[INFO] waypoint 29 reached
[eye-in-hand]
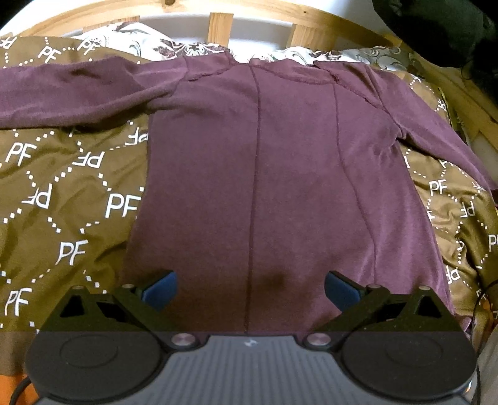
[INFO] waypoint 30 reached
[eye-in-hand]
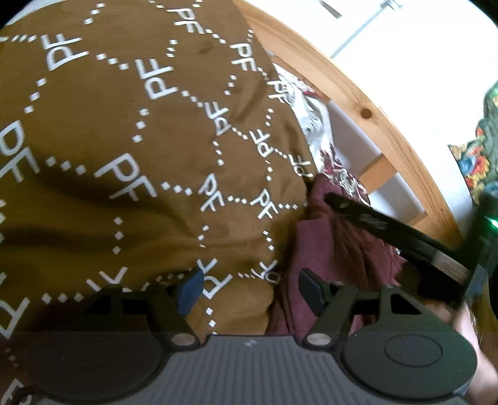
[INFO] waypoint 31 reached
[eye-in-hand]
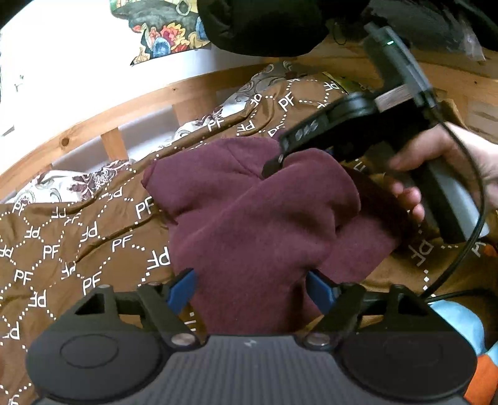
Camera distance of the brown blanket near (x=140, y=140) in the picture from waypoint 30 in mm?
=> about 120 mm
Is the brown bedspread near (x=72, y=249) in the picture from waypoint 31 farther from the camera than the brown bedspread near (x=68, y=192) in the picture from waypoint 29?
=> yep
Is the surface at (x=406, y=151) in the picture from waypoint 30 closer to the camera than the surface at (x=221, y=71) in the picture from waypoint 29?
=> nope
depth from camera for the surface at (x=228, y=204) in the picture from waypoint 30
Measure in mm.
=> about 196 mm
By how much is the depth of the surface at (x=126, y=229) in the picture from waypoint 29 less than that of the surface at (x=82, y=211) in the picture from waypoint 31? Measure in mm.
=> 134 mm
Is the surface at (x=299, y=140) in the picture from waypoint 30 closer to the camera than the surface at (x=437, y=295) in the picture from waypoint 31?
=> nope
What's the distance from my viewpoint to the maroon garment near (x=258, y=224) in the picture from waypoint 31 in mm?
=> about 158 mm
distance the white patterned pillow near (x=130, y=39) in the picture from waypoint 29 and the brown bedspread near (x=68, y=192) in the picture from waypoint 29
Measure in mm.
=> about 301 mm
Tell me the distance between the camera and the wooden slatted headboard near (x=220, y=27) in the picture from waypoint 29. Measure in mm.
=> about 341 mm
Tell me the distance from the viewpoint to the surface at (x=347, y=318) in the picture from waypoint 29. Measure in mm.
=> about 69 mm
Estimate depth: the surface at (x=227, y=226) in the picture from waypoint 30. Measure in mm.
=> about 192 mm
